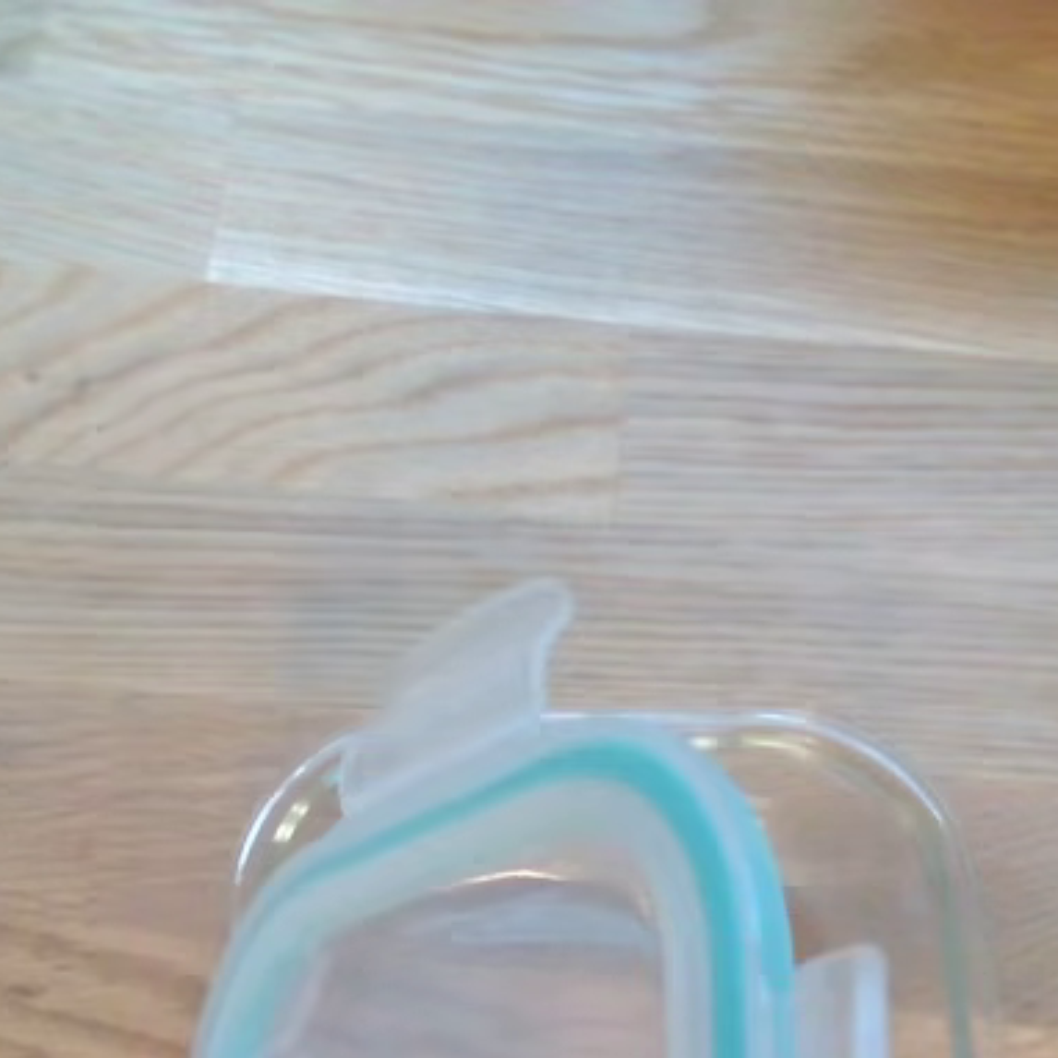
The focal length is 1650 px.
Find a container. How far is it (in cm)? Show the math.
Location: (596, 1023)
Opposite edges: (225, 955), (981, 955)
Size in the image = 981 - 225 = 756 px
Physical size: about 15.3 cm
Depth = focal length * physical size / size in the image = 1650 * 15.3 / 756 = 33.4 cm
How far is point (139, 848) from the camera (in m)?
0.343
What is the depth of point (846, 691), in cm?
35.7
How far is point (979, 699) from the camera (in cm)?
35.6
